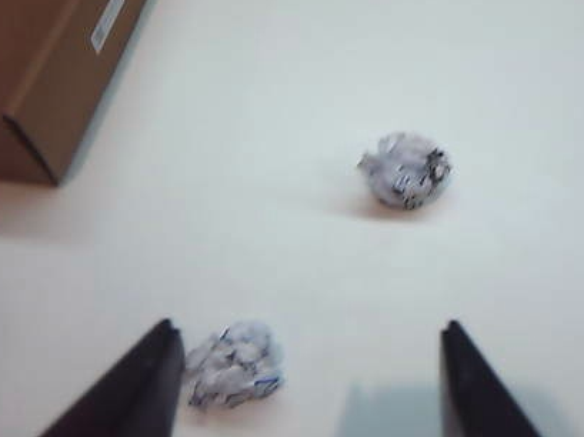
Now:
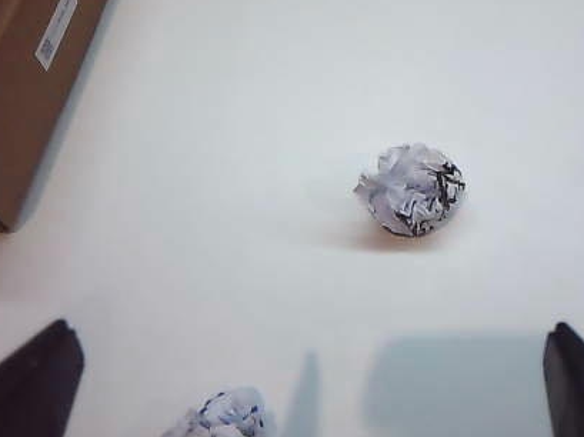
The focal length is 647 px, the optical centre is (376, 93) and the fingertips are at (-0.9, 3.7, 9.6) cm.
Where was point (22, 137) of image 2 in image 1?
[75, 107]
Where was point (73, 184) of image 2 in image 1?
[114, 150]
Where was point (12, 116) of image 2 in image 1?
[69, 87]
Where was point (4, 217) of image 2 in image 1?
[56, 173]
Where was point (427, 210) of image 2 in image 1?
[418, 187]
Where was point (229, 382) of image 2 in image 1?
[243, 316]
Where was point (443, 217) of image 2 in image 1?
[431, 193]
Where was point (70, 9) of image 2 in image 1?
[119, 4]
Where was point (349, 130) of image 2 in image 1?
[353, 119]
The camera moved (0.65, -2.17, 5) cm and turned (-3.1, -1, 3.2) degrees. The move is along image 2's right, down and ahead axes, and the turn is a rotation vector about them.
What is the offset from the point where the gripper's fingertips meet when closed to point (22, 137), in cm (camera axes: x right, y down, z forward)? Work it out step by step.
Same point in image 1: (75, 107)
Lens distortion: small
Without the rotation = (75, 107) rotated by (3.1, 1, -3.2) degrees = (89, 88)
Shift in x = 89 − 22 = 67 px
Pixels from centre = 89 − 376 = -287 px
Depth = (focal length × move right − pixels from centre × move ahead) ÷ shift = (647 × 0.65 − (-287) × 5) ÷ 67 = (420.55 − (-1435)) ÷ 67 = 1855.55 ÷ 67 = 27.7 cm
Right of the camera = (x − centre x) × depth ÷ focal length = (22 − 376) × 27.7 ÷ 647 = -15.2 cm
Down from the camera = (y − centre y) × depth ÷ focal length = (137 − 93) × 27.7 ÷ 647 = 1.9 cm
From the fingertips = (right, down, depth) − fingertips = (-15.2, 1.9, 27.7) − (-0.9, 3.7, 9.6) = (-14.3, -1.8, 18.1) cm
Between the fingers? no
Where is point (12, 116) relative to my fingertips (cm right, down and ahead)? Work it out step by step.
Same point in image 1: (69, 87)
Lens distortion: small
Without the rotation = (69, 87) rotated by (3.1, 1, -3.2) degrees = (82, 69)
Shift in x = 82 − 12 = 70 px
Pixels from centre = 82 − 376 = -294 px
Depth = (focal length × move right − pixels from centre × move ahead) ÷ shift = (647 × 0.65 − (-294) × 5) ÷ 70 = (420.55 − (-1470)) ÷ 70 = 1890.55 ÷ 70 = 27.0 cm
Right of the camera = (x − centre x) × depth ÷ focal length = (12 − 376) × 27.0 ÷ 647 = -15.2 cm
Down from the camera = (y − centre y) × depth ÷ focal length = (116 − 93) × 27.0 ÷ 647 = 1.0 cm
From the fingertips = (right, down, depth) − fingertips = (-15.2, 1.0, 27.0) − (-0.9, 3.7, 9.6) = (-14.3, -2.7, 17.4) cm
Between the fingers? no
